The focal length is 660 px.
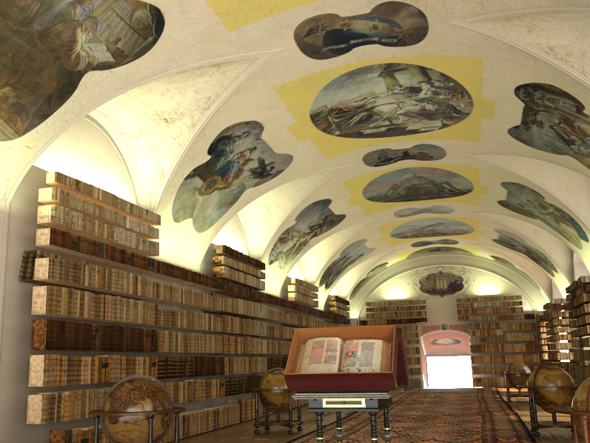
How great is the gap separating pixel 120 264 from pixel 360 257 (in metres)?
21.0

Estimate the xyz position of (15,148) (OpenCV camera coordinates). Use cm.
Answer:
(-443, -116, 1024)

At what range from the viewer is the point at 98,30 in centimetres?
989

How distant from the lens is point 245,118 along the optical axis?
47.9 feet

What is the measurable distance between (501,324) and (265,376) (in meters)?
24.8

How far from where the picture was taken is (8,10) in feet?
28.2

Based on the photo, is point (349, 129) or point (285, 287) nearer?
point (349, 129)

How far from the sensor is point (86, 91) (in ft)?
35.4

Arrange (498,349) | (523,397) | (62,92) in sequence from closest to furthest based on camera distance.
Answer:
(62,92)
(523,397)
(498,349)

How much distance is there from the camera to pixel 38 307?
10.5 metres

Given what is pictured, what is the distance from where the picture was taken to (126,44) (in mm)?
10499

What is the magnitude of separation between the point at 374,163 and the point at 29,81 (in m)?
12.2

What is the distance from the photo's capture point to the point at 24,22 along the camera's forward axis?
8.92 m

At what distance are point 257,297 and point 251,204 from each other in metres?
3.00

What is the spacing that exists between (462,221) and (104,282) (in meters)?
20.0

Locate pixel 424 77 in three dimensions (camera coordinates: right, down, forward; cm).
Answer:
(276, -307, 1412)

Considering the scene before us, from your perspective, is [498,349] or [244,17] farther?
[498,349]

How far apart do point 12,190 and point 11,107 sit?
4.70 ft

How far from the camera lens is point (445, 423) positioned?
16.0 meters

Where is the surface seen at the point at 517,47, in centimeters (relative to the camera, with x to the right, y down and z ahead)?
(399, -312, 1196)

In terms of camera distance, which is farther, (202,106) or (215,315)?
(215,315)

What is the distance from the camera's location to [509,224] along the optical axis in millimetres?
26797

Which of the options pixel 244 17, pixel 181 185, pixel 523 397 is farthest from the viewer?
pixel 523 397
